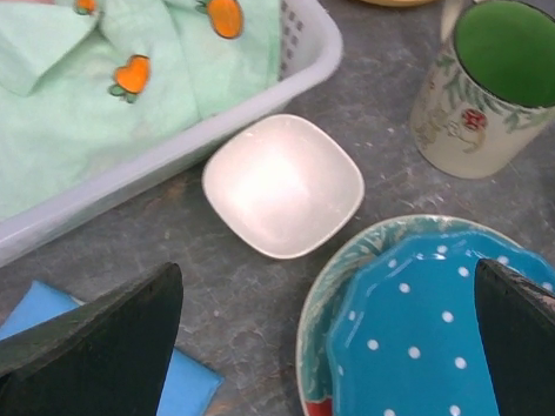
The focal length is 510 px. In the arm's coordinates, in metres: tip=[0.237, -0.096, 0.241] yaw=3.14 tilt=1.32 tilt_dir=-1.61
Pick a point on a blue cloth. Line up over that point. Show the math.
Blue cloth: pixel (191, 378)
Spot straight below the gripper: (280, 373)
Error right in the picture ≈ -0.059 m
Error up in the picture ≈ -0.007 m
Picture right, in the arm's axes = (cos(yaw), sin(yaw)) = (cos(3.14), sin(3.14)) = (-1.000, 0.002)
Picture up, in the arm's axes = (-sin(yaw), cos(yaw)) = (-0.002, -1.000)
Move = error right × picture right + error up × picture up = -0.059 × (-1.000, 0.002) + (-0.007) × (-0.002, -1.000) = (0.059, 0.007) m
New position = tip + move = (0.237, -0.096) + (0.059, 0.007) = (0.296, -0.089) m
Length of the move = √(0.059² + 0.007²) = 0.059 m
Already lined up (within 0.02 m)? 0.059 ≥ 0.02, so no
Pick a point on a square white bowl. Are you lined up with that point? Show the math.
Square white bowl: pixel (285, 187)
Spot straight below the gripper: (280, 373)
Error right in the picture ≈ -0.002 m
Error up in the picture ≈ 0.136 m
Picture right, in the arm's axes = (cos(yaw), sin(yaw)) = (cos(3.14), sin(3.14)) = (-1.000, 0.002)
Picture up, in the arm's axes = (-sin(yaw), cos(yaw)) = (-0.002, -1.000)
Move = error right × picture right + error up × picture up = -0.002 × (-1.000, 0.002) + 0.136 × (-0.002, -1.000) = (0.002, -0.136) m
New position = tip + move = (0.237, -0.096) + (0.002, -0.136) = (0.239, -0.232) m
Length of the move = √(0.002² + (-0.136)²) = 0.136 m
Lined up (within 0.02 m)? 0.136 ≥ 0.02, so no
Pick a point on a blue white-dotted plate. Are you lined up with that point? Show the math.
Blue white-dotted plate: pixel (416, 407)
Spot straight below the gripper: (280, 373)
Error right in the picture ≈ 0.090 m
Error up in the picture ≈ -0.025 m
Picture right, in the arm's axes = (cos(yaw), sin(yaw)) = (cos(3.14), sin(3.14)) = (-1.000, 0.002)
Picture up, in the arm's axes = (-sin(yaw), cos(yaw)) = (-0.002, -1.000)
Move = error right × picture right + error up × picture up = 0.090 × (-1.000, 0.002) + (-0.025) × (-0.002, -1.000) = (-0.090, 0.025) m
New position = tip + move = (0.237, -0.096) + (-0.090, 0.025) = (0.147, -0.071) m
Length of the move = √((-0.090)² + 0.025²) = 0.093 m
Lined up (within 0.02 m)? 0.093 ≥ 0.02, so no
